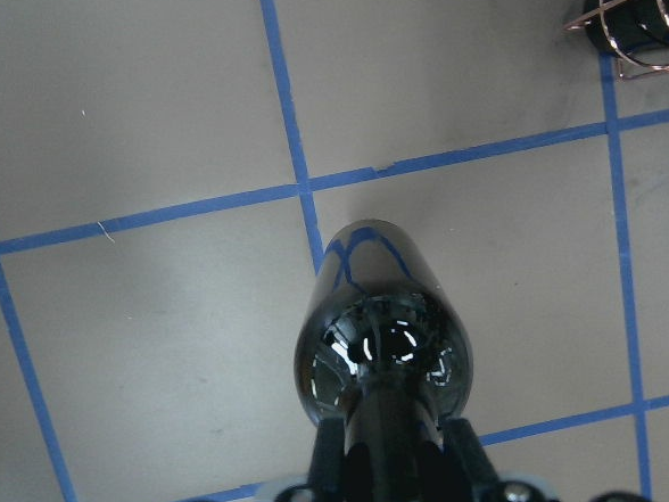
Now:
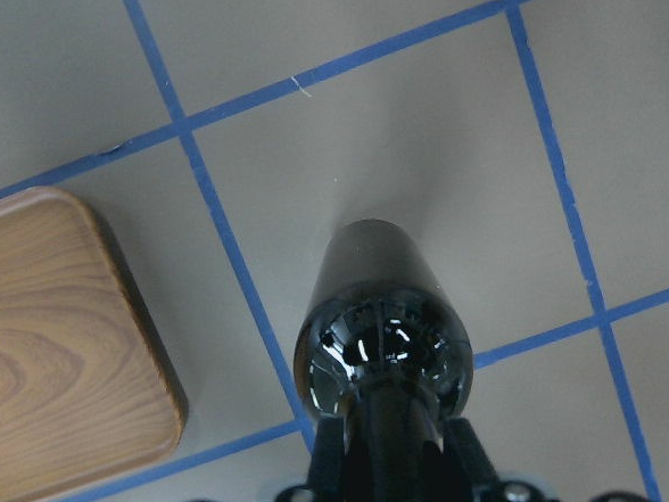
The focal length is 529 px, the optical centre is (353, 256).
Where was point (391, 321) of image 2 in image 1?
moved
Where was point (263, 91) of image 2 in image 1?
[70, 230]
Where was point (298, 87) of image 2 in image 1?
[103, 231]
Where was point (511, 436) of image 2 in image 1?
out of view
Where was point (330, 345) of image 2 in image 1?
moved
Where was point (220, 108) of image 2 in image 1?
[27, 239]
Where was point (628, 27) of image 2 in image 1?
[406, 224]
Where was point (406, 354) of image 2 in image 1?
moved
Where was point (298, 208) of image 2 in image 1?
[93, 337]
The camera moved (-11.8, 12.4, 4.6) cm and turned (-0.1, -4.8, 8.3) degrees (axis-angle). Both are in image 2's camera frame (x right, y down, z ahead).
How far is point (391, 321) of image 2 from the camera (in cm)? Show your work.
In image 1: it moved, so can't triangulate
Depth ≈ 19.2 cm
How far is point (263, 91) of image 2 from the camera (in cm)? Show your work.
In image 1: (70, 230)
Lens distortion: small
Corrected for the turn = (70, 230) rotated by (0.1, 4.8, -8.3) degrees = (124, 267)
Disparity in y = 267 - 91 = 176 px
Pixels from centre = 267 - 256 = 11 px
Depth = (focal length × move down - pixels from centre × move ahead) / disparity = (529 × 12.4 - 11 × 4.6) / 176 = (6559.6 - 50.6) / 176 = 6509 / 176 = 37.0 cm
